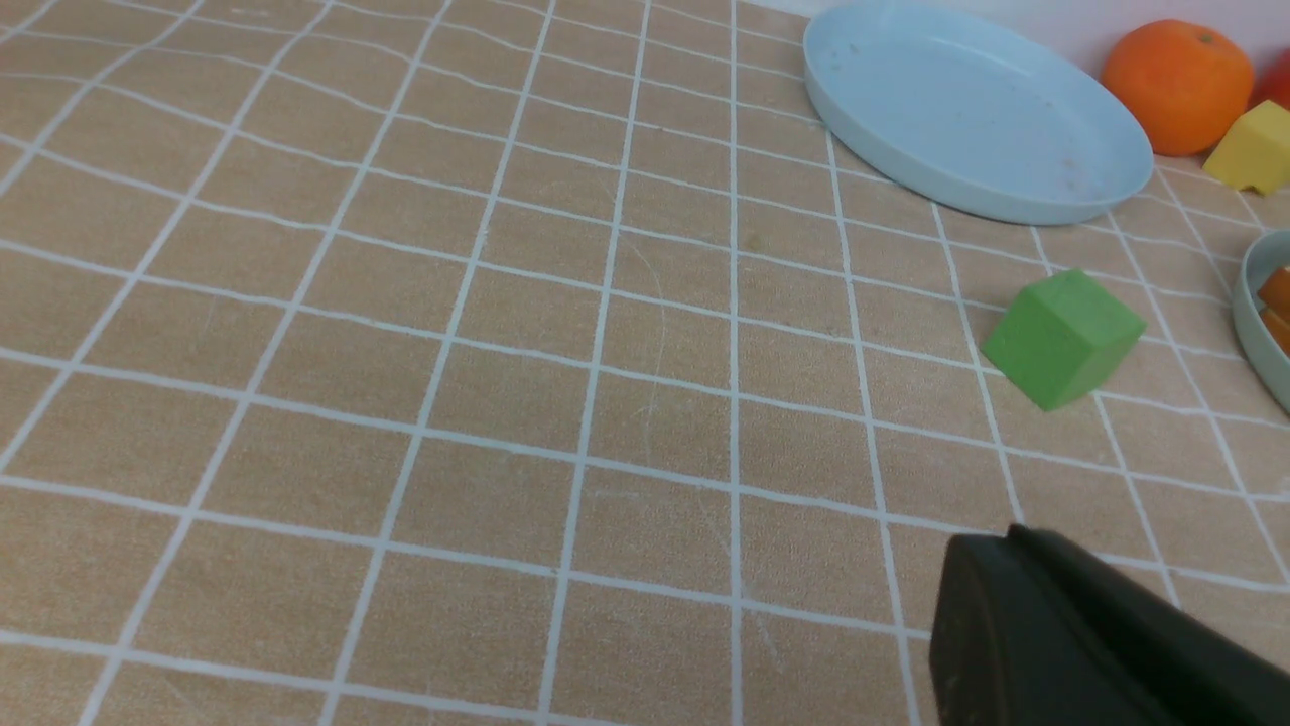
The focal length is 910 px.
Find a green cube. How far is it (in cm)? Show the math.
Position in the image: (1063, 339)
Edges: (1021, 390), (1102, 287)
Size in the image = √((1102 - 1021)² + (390 - 287)²) = 131 px
Actual size ≈ 4.7 cm
Distance from the camera = focal length · actual size / size in the image = 910 · 4.7 / 131 = 32.6 cm
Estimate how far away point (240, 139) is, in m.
0.35
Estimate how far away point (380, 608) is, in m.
0.23
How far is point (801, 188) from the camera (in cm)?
41.3
